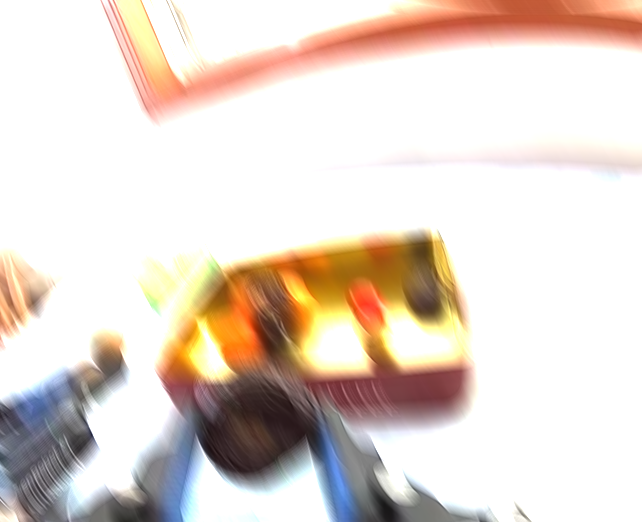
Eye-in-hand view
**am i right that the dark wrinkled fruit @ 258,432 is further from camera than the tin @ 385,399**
No

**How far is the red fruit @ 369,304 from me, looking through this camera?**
About 32.2 centimeters from the camera.

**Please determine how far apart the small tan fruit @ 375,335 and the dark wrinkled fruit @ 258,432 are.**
Roughly 20.2 centimeters.

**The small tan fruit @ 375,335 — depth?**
Looks like 29.2 centimeters.

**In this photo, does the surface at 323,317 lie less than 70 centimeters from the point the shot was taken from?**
Yes

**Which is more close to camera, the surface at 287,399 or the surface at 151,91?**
the surface at 287,399

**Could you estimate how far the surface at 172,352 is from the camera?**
The camera is 29.8 centimeters from the surface at 172,352.

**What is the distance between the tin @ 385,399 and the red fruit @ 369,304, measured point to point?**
Estimated: 10.2 centimeters.

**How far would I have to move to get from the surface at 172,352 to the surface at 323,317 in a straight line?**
14.3 centimeters or so.

